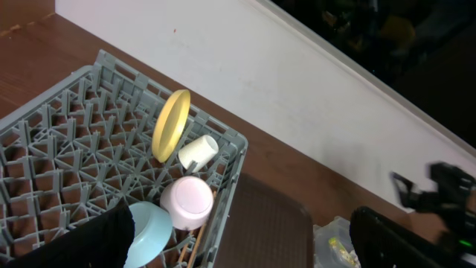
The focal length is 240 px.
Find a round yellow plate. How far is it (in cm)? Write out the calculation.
Location: (174, 112)
Endpoints: (156, 158), (185, 89)
Apparent span = √((185 - 156)² + (158 - 89)²) = 75 px
Real span ≈ 16.8 cm
Depth = focal length × real span / apparent span = 240 × 16.8 / 75 = 53.8 cm
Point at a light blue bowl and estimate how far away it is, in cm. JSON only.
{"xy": [152, 220], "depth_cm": 42.6}
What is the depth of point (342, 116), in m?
0.826
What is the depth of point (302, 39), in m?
0.679
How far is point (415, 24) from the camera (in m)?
0.730
